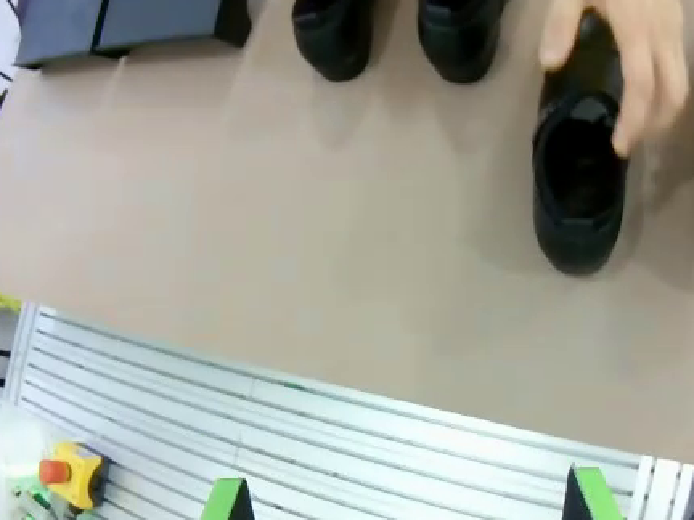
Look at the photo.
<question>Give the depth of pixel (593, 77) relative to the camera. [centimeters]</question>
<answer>42.9</answer>
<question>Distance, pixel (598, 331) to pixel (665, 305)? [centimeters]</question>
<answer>6.4</answer>
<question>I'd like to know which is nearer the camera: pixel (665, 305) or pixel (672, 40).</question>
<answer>pixel (672, 40)</answer>
